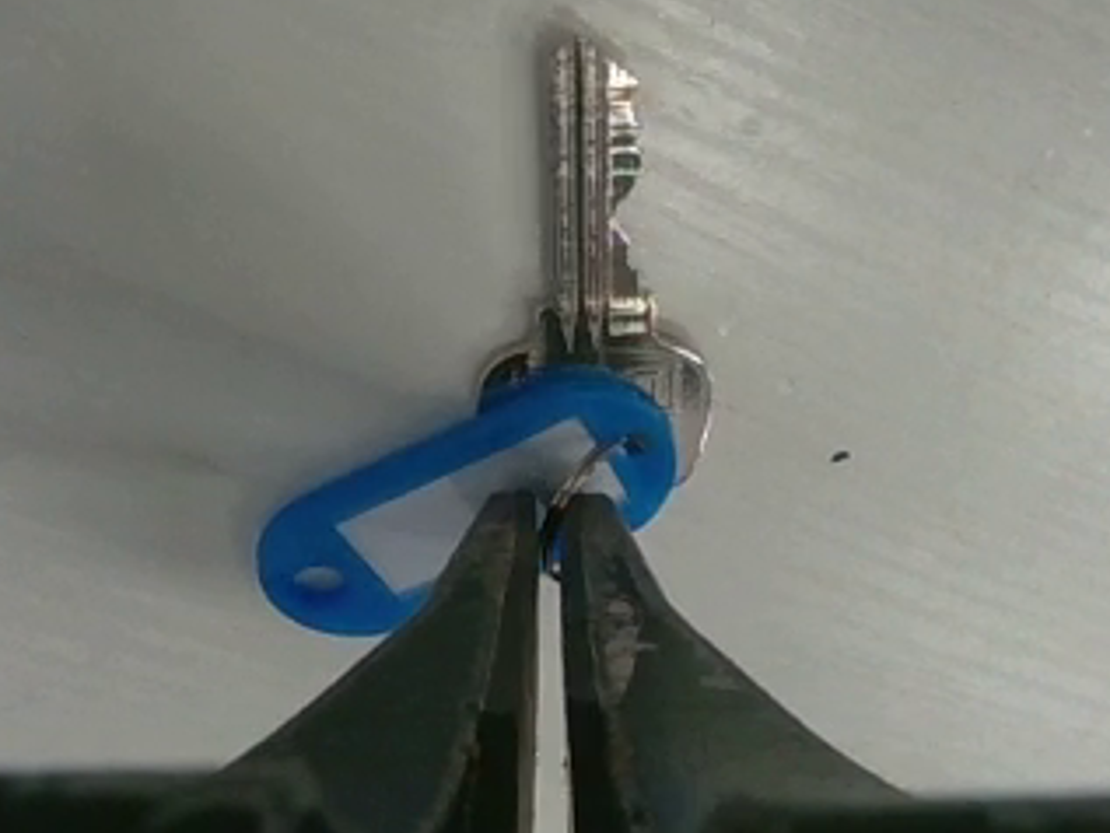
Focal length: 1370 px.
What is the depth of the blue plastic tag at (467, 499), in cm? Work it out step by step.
Actual size ≈ 4.9 cm
Opposite edges: (261, 583), (666, 418)
Apparent size = √((666 - 261)² + (583 - 418)²) = 437 px
Depth = focal length × actual size / apparent size = 1370 × 4.9 / 437 = 15.4 cm
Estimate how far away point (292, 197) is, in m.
0.130
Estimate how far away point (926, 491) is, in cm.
16.1
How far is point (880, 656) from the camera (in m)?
0.175
